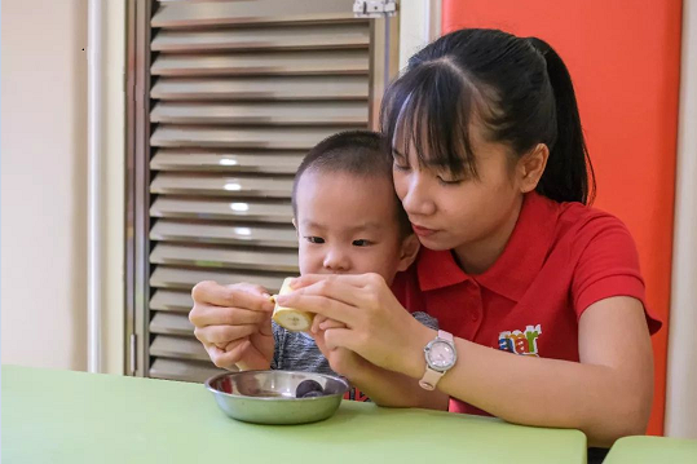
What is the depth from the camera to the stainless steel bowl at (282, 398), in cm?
98.4
